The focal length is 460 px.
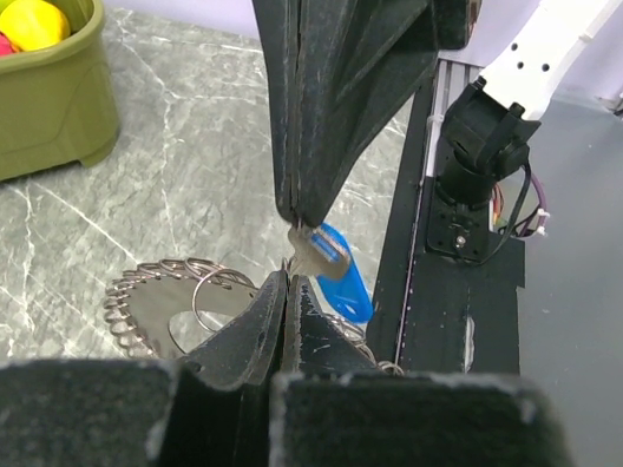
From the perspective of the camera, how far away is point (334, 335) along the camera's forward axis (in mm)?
95

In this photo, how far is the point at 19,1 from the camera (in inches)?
20.09

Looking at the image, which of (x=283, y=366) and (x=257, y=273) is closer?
(x=283, y=366)

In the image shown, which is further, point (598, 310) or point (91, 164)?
point (91, 164)

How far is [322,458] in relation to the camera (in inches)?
1.19

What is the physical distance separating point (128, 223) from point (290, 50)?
433mm

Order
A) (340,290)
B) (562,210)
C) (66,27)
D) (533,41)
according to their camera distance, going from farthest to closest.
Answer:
(562,210), (66,27), (533,41), (340,290)

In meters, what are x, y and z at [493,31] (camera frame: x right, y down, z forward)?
(0.278, -0.308, 0.696)

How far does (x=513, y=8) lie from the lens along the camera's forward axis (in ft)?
2.176

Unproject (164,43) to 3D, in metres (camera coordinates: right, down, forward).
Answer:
(-0.229, -0.297, 0.712)

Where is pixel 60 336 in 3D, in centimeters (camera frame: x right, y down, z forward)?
(-23.2, 9.6, 42.4)

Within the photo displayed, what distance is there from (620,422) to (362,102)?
1.445 feet

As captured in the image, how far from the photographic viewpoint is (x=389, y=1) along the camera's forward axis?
0.471 feet

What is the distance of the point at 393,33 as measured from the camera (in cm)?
13.9

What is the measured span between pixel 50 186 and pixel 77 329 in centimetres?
19.0

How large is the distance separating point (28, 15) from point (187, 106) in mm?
202

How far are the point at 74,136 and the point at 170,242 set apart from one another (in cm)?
15.6

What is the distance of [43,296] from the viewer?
1.464 ft

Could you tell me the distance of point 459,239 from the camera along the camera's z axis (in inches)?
20.43

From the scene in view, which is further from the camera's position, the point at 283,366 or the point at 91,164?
the point at 91,164

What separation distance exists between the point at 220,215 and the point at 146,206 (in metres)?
0.083

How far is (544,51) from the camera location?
41.1 cm

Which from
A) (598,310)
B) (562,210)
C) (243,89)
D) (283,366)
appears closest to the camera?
(283,366)
